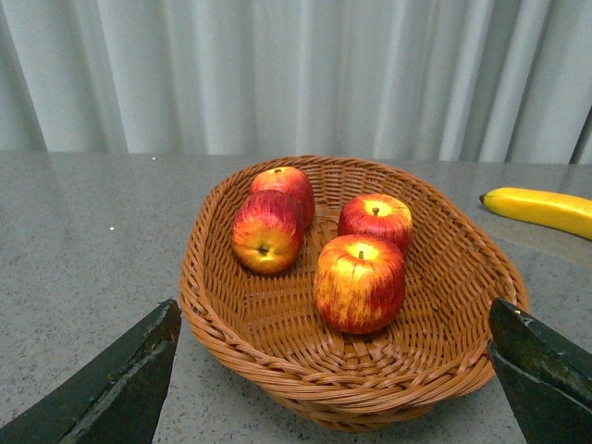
Question: is the apple basket at (350, 383) on the gripper's right side
Answer: Yes

Question: you need to point at the apple basket at (350, 383) - up or down in your camera picture?
Answer: down

Question: How far does the hand have to reach forward to get level with the glossy red apple at (287, 179)? Use m. Number only.
Answer: 0.266

Question: what sideways move puts the gripper in line with the glossy red apple at (287, 179)? Use m. Number only. Count right as positive.
Answer: -0.017

Question: Estimate how much forward motion is left before the fingertips draw even with the apple basket at (350, 383). Use m. Number only.
Answer: 0.037

